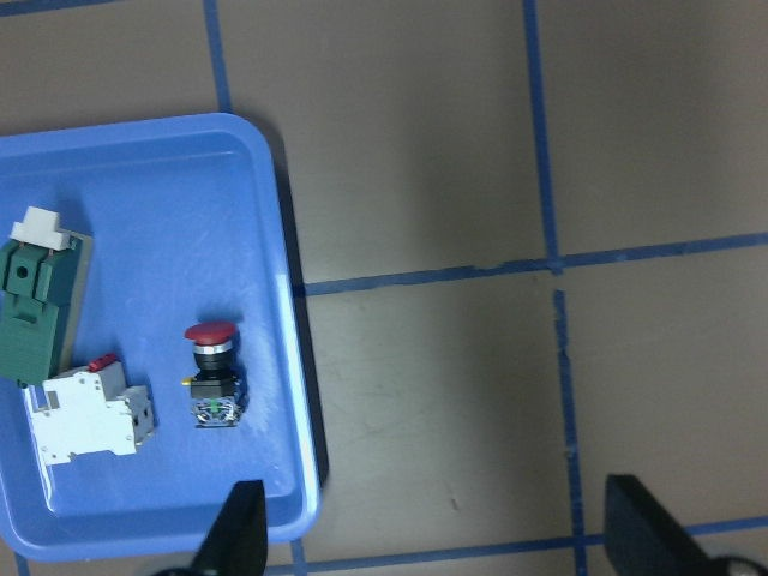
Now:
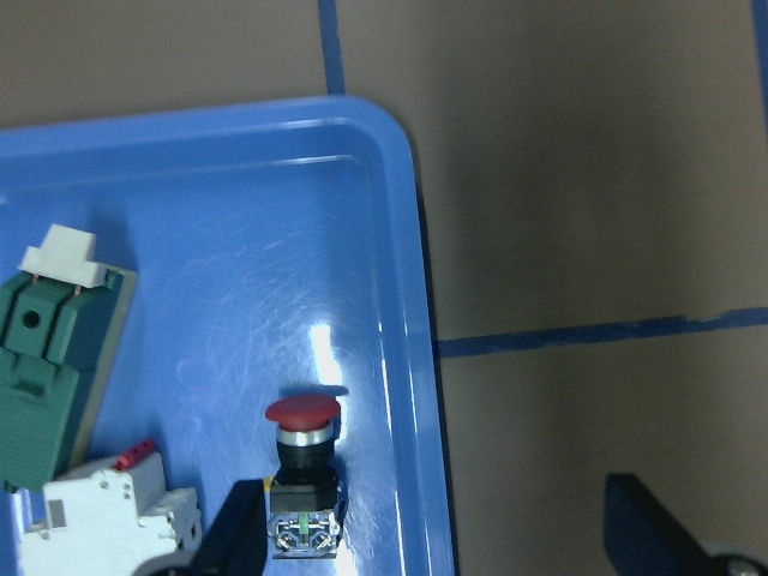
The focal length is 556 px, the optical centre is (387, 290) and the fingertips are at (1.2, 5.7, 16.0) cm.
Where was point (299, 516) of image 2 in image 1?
[210, 400]
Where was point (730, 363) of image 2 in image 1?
[505, 298]
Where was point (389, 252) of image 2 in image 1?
[260, 224]
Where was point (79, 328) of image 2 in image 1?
[55, 277]
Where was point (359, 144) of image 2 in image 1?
[237, 145]
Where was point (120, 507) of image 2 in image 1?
[94, 395]
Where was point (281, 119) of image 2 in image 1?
[180, 129]
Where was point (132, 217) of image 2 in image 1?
[86, 196]
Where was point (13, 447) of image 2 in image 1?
[20, 357]
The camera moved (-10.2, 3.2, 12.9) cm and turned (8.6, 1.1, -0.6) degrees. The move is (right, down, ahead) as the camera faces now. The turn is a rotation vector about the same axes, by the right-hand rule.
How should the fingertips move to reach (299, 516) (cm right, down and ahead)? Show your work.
Match in image 1: (210, 400)
Lens distortion: small
With the camera's turn undone = (210, 400) rotated by (-8.6, -1.1, 0.6) degrees = (189, 489)
Parallax in x = 189 − 299 = -110 px
Pixels from centre = 189 − 387 = -198 px
Depth = (focal length × move right − pixels from centre × move ahead) / parallax = (556 × (-10.2) − (-198) × 12.9) / (-110) = (-5671.2 − (-2554.2)) / (-110) = -3117 / (-110) = 28.3 cm
Right of the camera = (x − centre x) × depth / focal length = (299 − 387) × 28.3 / 556 = -4.5 cm
Down from the camera = (y − centre y) × depth / focal length = (516 − 290) × 28.3 / 556 = 11.5 cm
From the fingertips = (right, down, depth) − fingertips = (-4.5, 11.5, 28.3) − (1.2, 5.7, 16.0) = (-5.7, 5.8, 12.3) cm
Between the fingers? no
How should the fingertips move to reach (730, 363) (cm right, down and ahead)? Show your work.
Match in image 1: (505, 298)
Lens distortion: small
With the camera's turn undone = (505, 298) rotated by (-8.6, -1.1, 0.6) degrees = (495, 383)
Parallax in x = 495 − 730 = -235 px
Pixels from centre = 495 − 387 = 108 px
Depth = (focal length × move right − pixels from centre × move ahead) / parallax = (556 × (-10.2) − 108 × 12.9) / (-235) = (-5671.2 − 1393.2) / (-235) = -7064.4 / (-235) = 30.1 cm
Right of the camera = (x − centre x) × depth / focal length = (730 − 387) × 30.1 / 556 = 18.6 cm
Down from the camera = (y − centre y) × depth / focal length = (363 − 290) × 30.1 / 556 = 4.0 cm
From the fingertips = (right, down, depth) − fingertips = (18.6, 4.0, 30.1) − (1.2, 5.7, 16.0) = (17.4, -1.7, 14.1) cm
Between the fingers? no
